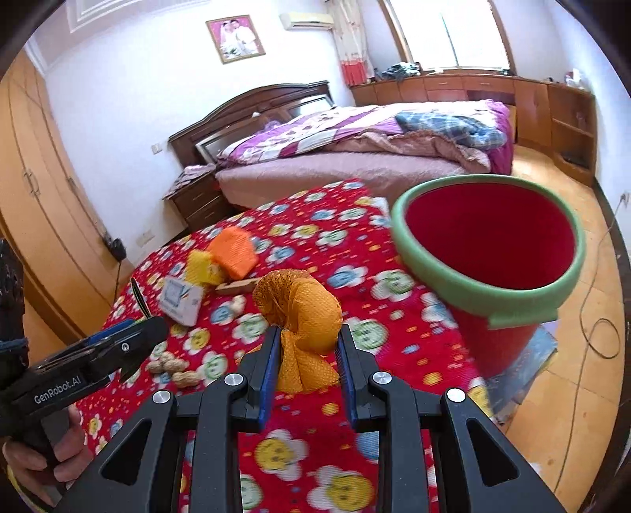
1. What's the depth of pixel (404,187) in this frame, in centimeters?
69.3 cm
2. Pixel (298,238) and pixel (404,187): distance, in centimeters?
51.4 cm
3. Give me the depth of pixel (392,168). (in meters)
0.724 m
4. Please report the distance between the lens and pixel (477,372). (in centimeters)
13.3 cm
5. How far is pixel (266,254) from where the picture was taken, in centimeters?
34.2 cm
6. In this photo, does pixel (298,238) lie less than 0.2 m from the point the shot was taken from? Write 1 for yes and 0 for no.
0
